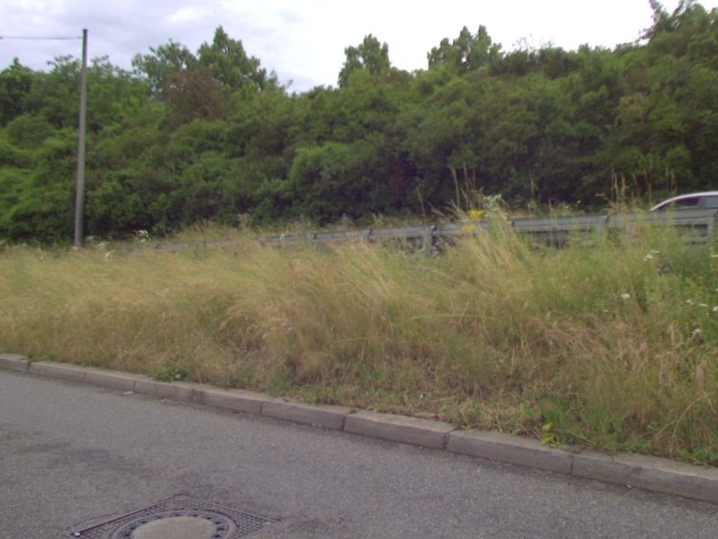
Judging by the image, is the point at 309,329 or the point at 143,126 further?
the point at 143,126

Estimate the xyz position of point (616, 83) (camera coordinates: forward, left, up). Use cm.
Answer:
(2458, -863, 604)

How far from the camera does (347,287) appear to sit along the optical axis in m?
8.03

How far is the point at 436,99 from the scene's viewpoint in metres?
33.0

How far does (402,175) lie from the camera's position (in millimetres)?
27841

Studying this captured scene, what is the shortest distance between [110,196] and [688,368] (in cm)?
3249

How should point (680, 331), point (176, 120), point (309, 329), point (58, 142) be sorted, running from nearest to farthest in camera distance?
1. point (680, 331)
2. point (309, 329)
3. point (176, 120)
4. point (58, 142)

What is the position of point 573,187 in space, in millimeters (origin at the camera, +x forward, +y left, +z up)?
(24723, -7178, 2681)

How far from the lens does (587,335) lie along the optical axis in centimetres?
646

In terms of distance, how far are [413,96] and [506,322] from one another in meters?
29.7

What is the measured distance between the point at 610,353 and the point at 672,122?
58.0 feet

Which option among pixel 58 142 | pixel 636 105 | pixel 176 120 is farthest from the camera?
pixel 58 142

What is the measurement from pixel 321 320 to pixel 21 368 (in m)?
4.30

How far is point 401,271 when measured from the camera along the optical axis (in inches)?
343

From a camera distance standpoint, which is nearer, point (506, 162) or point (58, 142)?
point (506, 162)

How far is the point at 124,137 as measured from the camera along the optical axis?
46.9 m

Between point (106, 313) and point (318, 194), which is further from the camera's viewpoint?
point (318, 194)

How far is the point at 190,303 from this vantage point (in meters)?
9.40

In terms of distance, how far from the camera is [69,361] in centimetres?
940

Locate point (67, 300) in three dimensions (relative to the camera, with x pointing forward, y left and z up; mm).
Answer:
(11378, 4498, -461)

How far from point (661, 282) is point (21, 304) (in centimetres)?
918

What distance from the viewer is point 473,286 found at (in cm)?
752

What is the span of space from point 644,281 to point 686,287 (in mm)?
358
